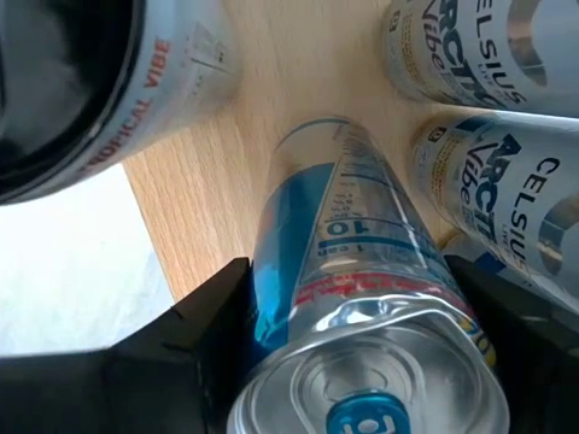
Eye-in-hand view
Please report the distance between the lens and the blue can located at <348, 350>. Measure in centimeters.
roughly 7.0 cm
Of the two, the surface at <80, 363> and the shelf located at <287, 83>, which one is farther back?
the shelf located at <287, 83>
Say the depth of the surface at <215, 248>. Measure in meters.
roughly 0.217 m
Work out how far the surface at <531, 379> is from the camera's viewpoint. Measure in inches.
roughly 2.7 in
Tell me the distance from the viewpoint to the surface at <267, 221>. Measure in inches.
roughly 4.3 in
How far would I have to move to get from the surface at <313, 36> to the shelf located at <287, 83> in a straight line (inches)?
roughly 1.0 in
